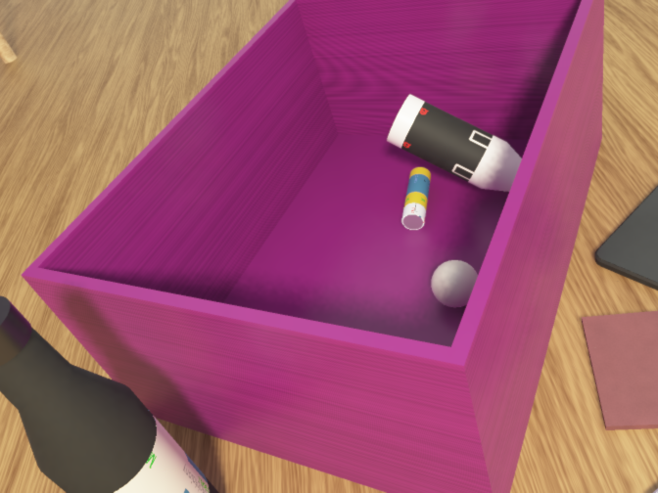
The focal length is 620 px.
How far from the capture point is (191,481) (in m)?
0.384

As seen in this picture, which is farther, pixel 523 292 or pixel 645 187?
pixel 645 187

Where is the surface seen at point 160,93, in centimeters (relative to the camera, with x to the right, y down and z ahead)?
(-26.6, -24.2, 98.4)

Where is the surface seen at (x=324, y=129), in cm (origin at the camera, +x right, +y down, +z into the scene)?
(-0.5, -13.5, 71.6)

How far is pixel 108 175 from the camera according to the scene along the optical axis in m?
0.836

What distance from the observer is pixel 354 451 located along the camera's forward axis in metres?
0.386

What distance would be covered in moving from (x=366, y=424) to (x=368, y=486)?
9.3 centimetres

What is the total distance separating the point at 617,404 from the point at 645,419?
0.019 meters

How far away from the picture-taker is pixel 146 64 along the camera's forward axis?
1091mm

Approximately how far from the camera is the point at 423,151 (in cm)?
56.1

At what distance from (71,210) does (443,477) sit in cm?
61.4

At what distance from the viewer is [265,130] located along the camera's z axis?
2.025 ft

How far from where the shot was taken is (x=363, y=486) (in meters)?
0.421

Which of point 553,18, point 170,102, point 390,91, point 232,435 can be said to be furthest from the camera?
point 170,102

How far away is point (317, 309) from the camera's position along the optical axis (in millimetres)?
548

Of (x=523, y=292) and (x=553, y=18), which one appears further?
(x=553, y=18)

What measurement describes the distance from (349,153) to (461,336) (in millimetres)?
459
